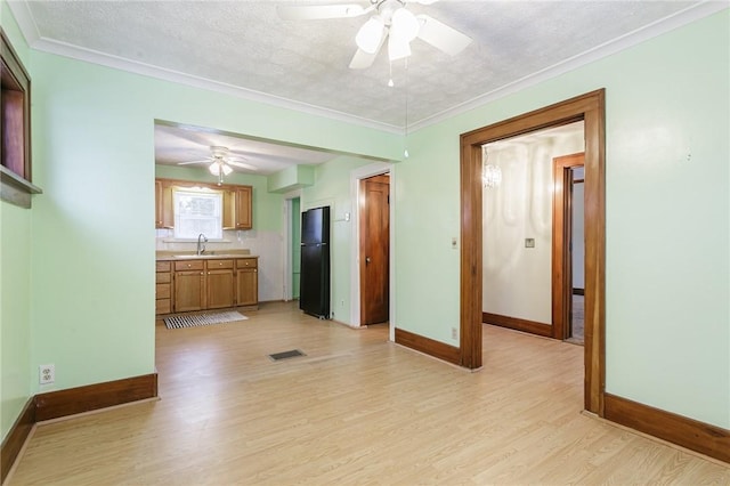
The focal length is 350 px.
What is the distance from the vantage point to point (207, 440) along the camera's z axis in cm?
206

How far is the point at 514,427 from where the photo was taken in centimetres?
222

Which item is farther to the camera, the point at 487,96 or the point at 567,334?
the point at 567,334

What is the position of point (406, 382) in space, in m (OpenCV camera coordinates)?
(0.35, 1.18, 2.95)

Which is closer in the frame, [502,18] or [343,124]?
[502,18]

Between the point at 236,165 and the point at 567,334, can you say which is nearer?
the point at 567,334

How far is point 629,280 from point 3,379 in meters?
3.57

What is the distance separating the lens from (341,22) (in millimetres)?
2014

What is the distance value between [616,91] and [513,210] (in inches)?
104

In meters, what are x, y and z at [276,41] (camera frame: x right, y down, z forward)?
(-0.56, -1.28, 2.21)

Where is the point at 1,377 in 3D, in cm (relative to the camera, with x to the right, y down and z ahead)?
(-180, 66, 172)

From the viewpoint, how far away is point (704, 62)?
6.36ft

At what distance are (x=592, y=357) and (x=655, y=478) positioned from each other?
2.52 ft

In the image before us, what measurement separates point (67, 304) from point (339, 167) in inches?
146

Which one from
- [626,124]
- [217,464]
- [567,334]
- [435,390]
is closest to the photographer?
[217,464]

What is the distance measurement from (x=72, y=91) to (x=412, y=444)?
3171mm

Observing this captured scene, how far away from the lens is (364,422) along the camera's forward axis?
7.48ft

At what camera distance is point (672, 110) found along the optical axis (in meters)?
2.06

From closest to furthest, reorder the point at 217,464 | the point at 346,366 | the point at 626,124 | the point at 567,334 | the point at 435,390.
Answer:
the point at 217,464
the point at 626,124
the point at 435,390
the point at 346,366
the point at 567,334

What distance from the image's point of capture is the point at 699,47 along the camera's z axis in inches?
77.0

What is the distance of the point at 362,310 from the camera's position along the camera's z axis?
193 inches

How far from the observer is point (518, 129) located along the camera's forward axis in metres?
2.89

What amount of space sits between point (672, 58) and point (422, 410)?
8.88 feet
